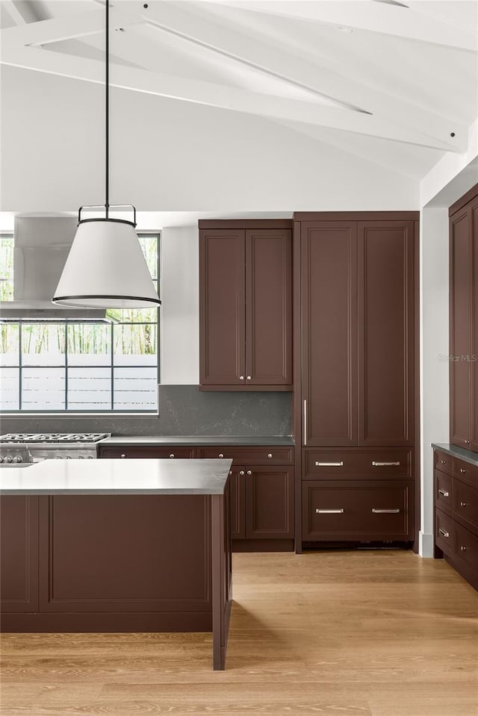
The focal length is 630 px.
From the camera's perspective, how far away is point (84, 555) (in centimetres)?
344

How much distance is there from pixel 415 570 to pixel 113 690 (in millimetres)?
2540

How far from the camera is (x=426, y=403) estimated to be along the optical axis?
16.4 ft

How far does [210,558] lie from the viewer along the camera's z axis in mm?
3426

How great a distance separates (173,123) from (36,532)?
3.38m

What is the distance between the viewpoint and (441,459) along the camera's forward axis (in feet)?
15.6

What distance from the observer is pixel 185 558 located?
3.43 metres

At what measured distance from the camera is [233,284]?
529cm

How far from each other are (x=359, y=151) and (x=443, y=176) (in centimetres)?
83

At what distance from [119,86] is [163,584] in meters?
3.03

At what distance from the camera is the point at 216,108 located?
5.16 m

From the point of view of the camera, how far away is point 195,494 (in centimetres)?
319

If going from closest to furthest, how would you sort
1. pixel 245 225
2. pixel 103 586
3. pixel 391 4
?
pixel 391 4 < pixel 103 586 < pixel 245 225

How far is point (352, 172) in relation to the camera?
5.12 meters

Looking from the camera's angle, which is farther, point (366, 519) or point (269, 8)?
point (366, 519)

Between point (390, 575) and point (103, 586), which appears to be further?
point (390, 575)

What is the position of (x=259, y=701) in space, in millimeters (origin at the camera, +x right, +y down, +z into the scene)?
(90, 1499, 2760)

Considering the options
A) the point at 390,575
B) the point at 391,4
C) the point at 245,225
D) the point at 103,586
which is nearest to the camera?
the point at 391,4

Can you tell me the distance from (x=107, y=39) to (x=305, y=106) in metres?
1.59

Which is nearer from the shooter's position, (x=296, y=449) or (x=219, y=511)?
(x=219, y=511)

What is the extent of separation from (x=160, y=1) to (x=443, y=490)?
12.4 ft

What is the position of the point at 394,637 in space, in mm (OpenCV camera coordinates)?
(841, 1508, 3416)

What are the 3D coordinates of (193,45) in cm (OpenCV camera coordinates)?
(-32, -219, 442)
